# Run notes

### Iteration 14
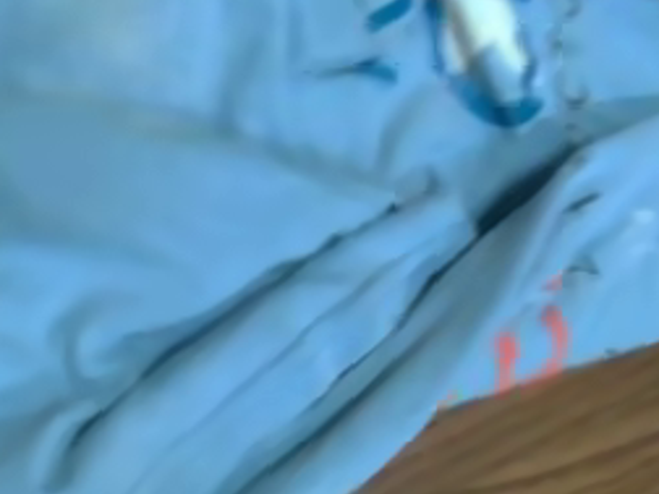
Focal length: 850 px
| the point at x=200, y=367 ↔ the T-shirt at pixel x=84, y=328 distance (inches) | 1 |
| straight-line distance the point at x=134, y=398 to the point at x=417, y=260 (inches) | 4 |
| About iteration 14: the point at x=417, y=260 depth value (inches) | 10 |

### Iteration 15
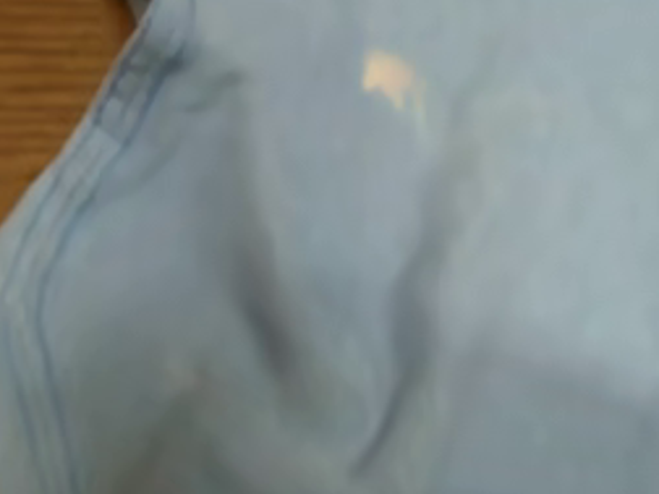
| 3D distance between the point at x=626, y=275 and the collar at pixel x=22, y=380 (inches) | 6 |

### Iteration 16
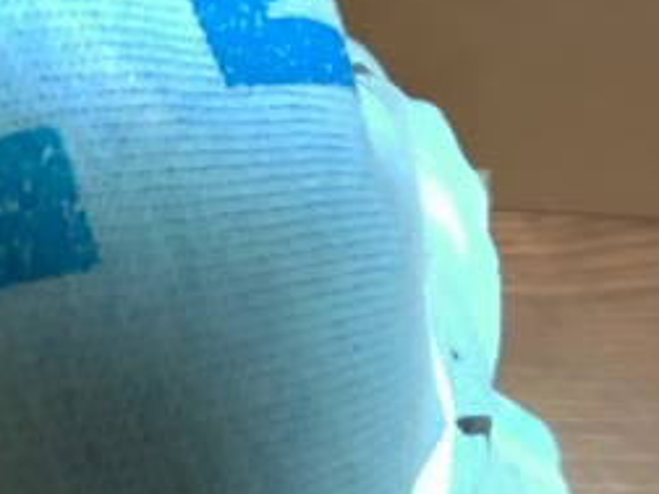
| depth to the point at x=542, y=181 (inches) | 16 |
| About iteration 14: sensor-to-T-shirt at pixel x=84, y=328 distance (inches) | 8 |
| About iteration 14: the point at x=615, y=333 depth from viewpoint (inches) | 12 |
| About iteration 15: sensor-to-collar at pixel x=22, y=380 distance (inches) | 8 |
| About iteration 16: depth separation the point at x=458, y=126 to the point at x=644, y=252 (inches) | 3 |
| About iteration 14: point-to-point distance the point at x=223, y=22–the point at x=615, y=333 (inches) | 7 |
